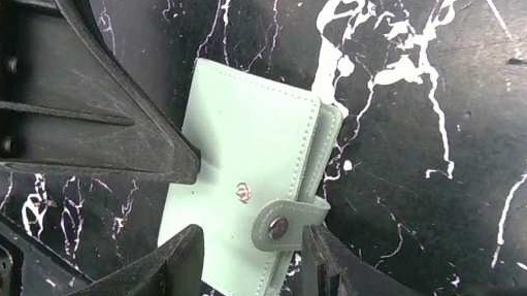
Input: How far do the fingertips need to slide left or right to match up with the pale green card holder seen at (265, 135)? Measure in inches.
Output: Right 0.2 inches.
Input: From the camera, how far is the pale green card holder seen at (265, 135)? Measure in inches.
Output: Around 7.0 inches.
